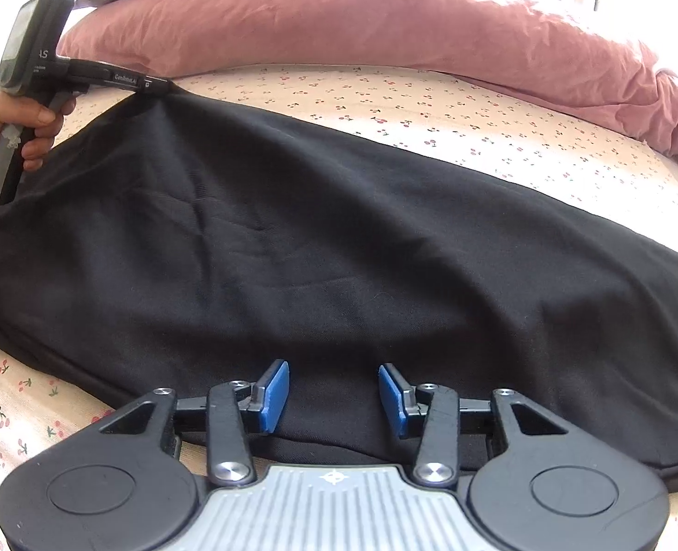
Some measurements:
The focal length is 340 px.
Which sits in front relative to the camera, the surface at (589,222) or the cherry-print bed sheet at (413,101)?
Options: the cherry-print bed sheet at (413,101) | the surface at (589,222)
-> the surface at (589,222)
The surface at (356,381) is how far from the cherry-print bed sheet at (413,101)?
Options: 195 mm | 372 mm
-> 372 mm
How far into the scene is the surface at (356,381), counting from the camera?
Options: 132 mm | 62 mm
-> 132 mm
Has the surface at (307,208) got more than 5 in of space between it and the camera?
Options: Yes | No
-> Yes
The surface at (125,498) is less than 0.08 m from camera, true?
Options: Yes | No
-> Yes
